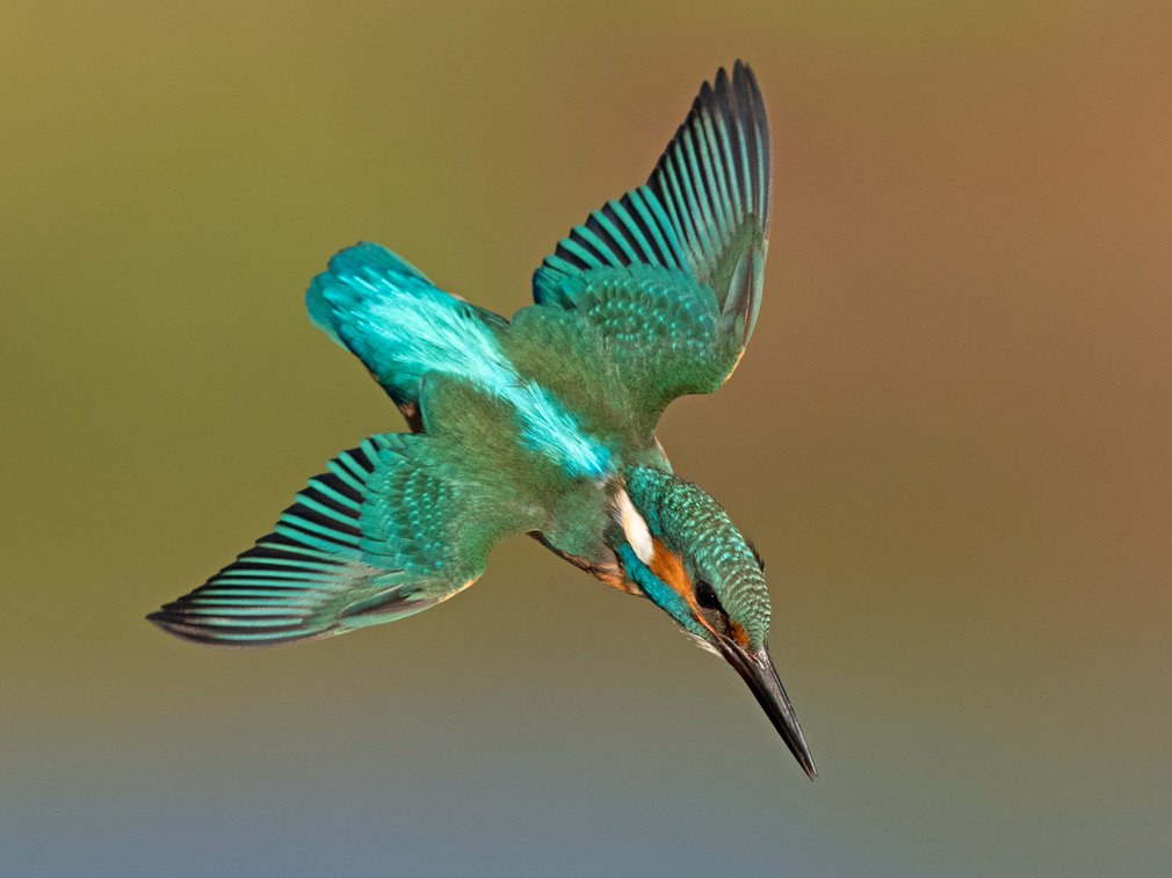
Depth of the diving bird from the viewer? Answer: It's about 0.567 m away.
